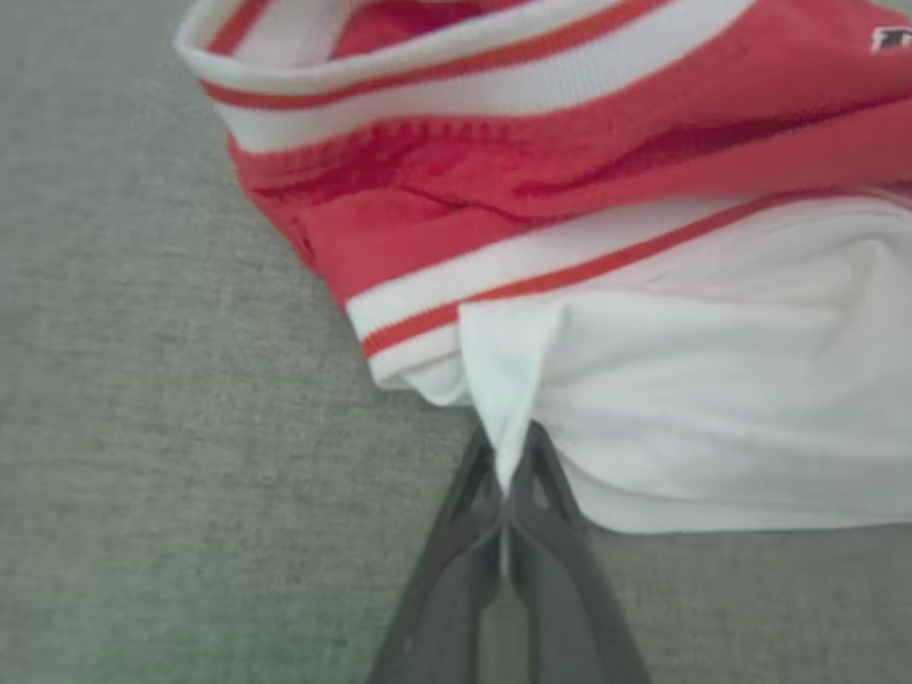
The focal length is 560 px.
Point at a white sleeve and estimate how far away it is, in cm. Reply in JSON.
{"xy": [774, 409], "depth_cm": 10.6}
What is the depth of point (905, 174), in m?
0.12
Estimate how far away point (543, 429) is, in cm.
9.9
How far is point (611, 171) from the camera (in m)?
0.11
